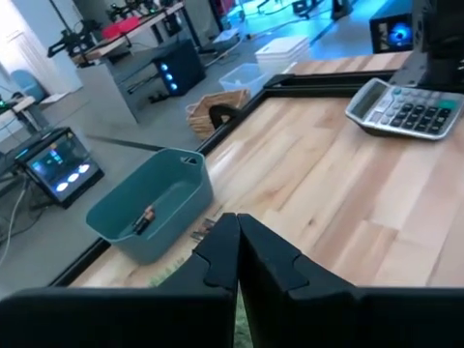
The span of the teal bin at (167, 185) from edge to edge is 0.199 meters.
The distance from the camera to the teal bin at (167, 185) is 0.620 meters.
